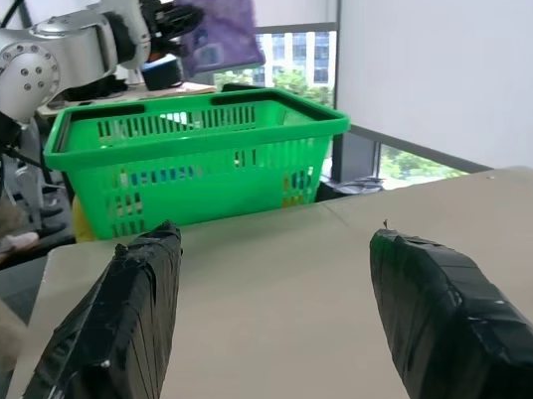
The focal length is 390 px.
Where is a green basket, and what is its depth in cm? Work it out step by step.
Position in the image: (185, 160)
Opposite edges: (68, 175), (326, 149)
Apparent size = √((326 - 68)² + (175 - 149)²) = 259 px
Physical size ≈ 33.8 cm
Distance = focal length × physical size / apparent size = 390 × 33.8 / 259 = 50.9 cm
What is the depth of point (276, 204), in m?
0.569
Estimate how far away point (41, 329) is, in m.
0.348
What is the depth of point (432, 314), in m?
0.068
